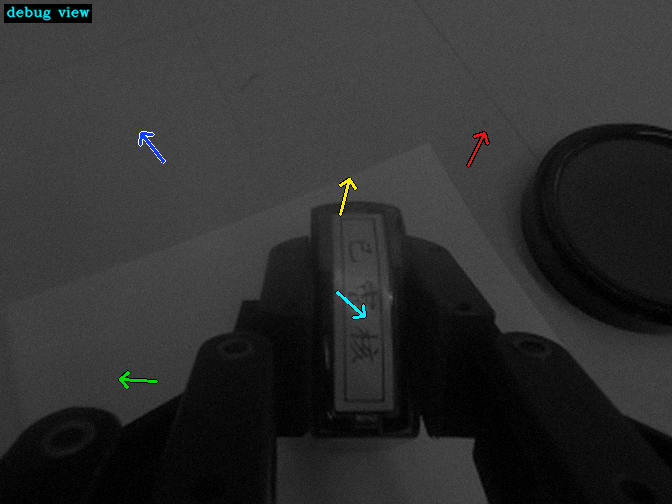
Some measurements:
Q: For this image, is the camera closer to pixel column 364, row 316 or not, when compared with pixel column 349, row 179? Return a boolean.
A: True
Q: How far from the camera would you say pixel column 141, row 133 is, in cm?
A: I'd say 16 cm.
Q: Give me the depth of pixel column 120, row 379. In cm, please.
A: 13 cm.
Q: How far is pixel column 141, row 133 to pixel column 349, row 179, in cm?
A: Around 8 cm.
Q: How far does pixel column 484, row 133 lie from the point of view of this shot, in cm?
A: It's about 17 cm away.
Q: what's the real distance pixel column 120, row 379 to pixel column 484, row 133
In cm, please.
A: Best guess: 15 cm.
